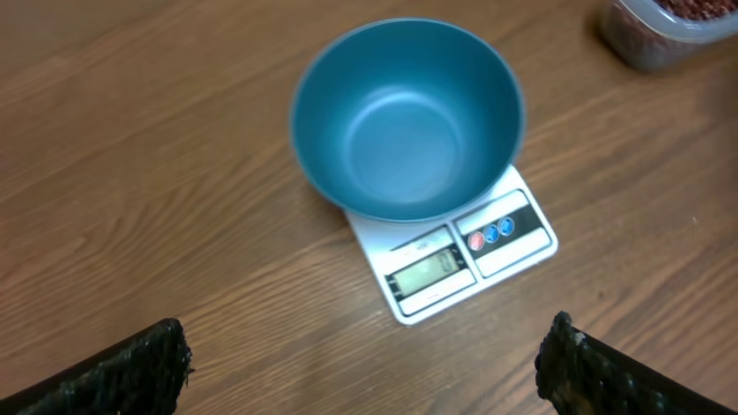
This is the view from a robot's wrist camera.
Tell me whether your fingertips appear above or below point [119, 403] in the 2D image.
above

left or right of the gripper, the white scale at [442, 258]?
right

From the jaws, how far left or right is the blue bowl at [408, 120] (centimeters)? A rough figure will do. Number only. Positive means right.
4

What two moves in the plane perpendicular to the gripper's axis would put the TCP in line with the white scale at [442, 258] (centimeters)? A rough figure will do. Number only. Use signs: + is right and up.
[6, -11]

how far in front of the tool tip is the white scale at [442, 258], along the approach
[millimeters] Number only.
196

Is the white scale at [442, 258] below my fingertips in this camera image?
no

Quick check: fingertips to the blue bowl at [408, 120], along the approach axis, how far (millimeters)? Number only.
275

